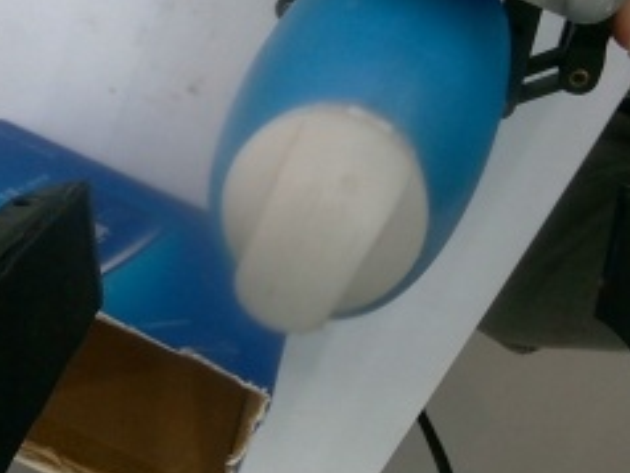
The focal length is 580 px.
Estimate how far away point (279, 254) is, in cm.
8.4
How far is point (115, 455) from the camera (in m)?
0.311
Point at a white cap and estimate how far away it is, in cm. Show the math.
Pixel: (324, 199)
Endpoints: (304, 108), (345, 310)
Apparent size = sqrt((345 - 304)^2 + (310 - 108)^2) = 206 px
Actual size ≈ 3.1 cm
Distance from the camera = focal length * actual size / apparent size = 580 * 3.1 / 206 = 8.7 cm
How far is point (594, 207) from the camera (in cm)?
49.1
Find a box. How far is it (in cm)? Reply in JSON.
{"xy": [149, 418], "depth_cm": 34.4}
